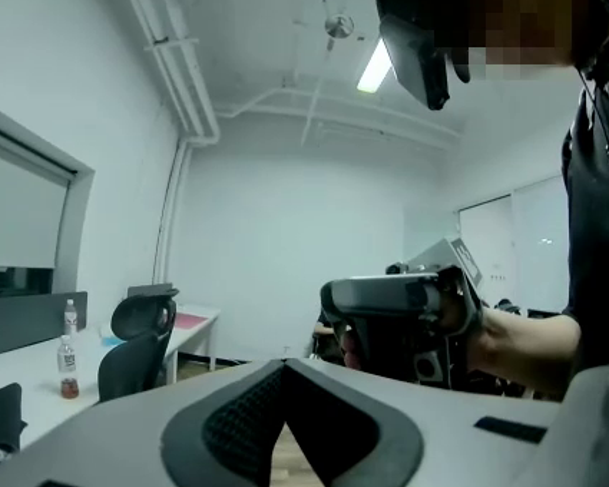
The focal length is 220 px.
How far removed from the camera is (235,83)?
7.434 feet

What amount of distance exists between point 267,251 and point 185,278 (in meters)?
0.988

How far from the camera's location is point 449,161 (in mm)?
2972

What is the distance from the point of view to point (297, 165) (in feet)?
8.573

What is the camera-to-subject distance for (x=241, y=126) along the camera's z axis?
8.308 ft

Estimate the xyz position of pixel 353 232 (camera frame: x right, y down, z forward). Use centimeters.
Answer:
(60.2, -13.5, 266.0)

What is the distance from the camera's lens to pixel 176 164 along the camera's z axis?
2127 mm

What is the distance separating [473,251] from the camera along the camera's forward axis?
2.559 meters

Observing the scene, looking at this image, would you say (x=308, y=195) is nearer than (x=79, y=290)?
No

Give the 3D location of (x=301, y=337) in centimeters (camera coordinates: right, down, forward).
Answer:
(-2.0, 109.3, 238.6)

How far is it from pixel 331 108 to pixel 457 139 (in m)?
1.972

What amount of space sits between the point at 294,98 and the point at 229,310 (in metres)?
2.723

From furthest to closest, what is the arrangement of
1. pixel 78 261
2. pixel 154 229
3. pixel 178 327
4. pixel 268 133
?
pixel 268 133
pixel 154 229
pixel 178 327
pixel 78 261

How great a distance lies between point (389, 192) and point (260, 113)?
79.13 inches

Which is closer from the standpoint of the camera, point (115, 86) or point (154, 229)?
point (115, 86)

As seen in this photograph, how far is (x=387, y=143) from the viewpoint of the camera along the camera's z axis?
9.684 feet

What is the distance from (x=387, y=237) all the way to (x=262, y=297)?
5.708 ft

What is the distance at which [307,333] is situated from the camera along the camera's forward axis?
2404mm

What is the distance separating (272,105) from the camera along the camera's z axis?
2493 mm

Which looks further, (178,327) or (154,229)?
(154,229)

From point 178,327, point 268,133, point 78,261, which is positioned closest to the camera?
point 78,261

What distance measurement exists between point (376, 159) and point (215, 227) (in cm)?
228.7

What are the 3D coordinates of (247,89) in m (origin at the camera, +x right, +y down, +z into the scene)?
(-0.683, -1.980, 2.382)
